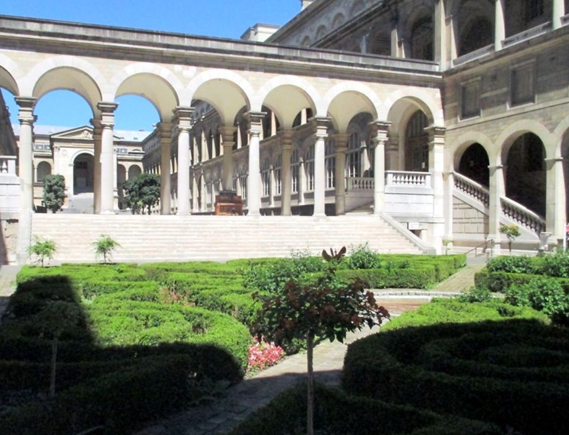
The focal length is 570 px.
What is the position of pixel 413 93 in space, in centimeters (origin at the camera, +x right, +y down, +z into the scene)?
(692, -665, 3051)

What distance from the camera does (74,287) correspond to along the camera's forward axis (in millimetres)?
12250

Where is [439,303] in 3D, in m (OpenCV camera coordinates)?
(2.87, 1.59, 10.54)

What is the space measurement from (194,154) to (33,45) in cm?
3594

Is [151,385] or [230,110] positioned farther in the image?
[230,110]

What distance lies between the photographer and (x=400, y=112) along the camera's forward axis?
115 ft

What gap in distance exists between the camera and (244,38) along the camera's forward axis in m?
60.5

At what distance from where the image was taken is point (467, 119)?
96.7ft

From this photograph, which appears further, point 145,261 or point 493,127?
point 493,127

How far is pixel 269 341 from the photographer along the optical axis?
549 cm

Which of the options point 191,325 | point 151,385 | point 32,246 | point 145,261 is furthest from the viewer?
point 145,261

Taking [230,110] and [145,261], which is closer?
[145,261]

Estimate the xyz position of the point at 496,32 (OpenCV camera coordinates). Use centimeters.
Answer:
(1032, -898, 2767)

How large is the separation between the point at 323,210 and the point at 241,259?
10347mm

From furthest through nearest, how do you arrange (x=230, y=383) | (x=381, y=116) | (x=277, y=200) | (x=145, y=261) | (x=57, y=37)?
1. (x=277, y=200)
2. (x=381, y=116)
3. (x=57, y=37)
4. (x=145, y=261)
5. (x=230, y=383)

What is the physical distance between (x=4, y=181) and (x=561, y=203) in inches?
897

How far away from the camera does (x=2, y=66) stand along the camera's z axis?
23499mm

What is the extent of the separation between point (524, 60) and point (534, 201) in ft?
24.5

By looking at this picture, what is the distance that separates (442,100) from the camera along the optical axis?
31144 mm

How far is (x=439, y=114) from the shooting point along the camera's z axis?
31004mm

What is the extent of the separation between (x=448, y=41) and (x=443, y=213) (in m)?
9.31

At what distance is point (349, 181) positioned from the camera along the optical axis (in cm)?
3539

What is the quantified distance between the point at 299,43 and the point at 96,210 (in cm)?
2586
